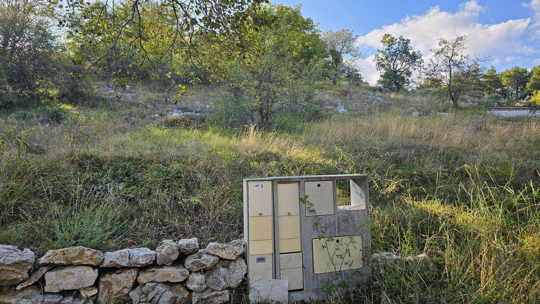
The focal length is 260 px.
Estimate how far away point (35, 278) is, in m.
2.398
